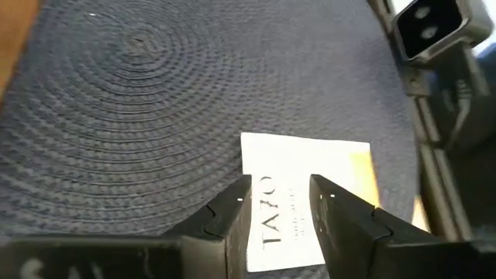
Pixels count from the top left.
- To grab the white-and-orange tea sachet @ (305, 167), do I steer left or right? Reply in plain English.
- For the white-and-orange tea sachet @ (305, 167), it's right.
